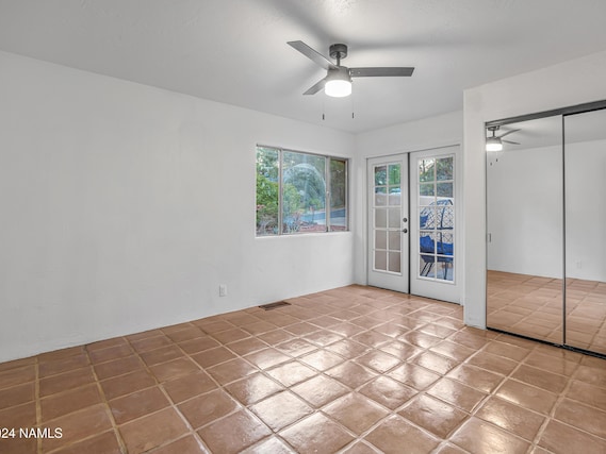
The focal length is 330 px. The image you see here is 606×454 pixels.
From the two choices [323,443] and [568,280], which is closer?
[323,443]

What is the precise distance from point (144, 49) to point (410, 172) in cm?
372

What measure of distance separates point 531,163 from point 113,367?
427 cm

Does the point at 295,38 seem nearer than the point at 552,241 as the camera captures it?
Yes

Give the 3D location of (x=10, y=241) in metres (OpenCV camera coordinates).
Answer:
(-2.46, 0.13, 2.87)

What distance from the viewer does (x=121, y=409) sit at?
2136 mm

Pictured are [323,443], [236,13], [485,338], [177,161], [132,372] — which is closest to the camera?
[323,443]

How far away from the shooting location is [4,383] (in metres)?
2.50

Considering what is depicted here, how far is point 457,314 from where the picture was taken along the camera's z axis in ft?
12.8

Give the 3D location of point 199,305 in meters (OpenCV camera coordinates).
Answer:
(-1.22, 0.93, 3.93)

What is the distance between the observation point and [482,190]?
3.39m

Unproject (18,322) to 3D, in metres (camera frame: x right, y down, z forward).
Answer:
(-2.42, 0.82, 2.90)

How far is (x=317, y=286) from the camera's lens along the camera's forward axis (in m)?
5.10

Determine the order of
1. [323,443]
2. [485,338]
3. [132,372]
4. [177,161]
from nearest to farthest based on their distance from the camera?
1. [323,443]
2. [132,372]
3. [485,338]
4. [177,161]

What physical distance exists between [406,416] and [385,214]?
366cm

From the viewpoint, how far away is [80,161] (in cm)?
317

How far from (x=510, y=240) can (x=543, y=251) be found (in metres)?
0.31

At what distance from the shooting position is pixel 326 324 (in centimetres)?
363

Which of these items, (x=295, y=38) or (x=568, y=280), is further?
(x=568, y=280)

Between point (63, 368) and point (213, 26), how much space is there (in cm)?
293

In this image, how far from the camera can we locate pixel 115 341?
128 inches

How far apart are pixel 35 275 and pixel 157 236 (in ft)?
3.44

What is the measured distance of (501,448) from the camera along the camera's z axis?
167 cm
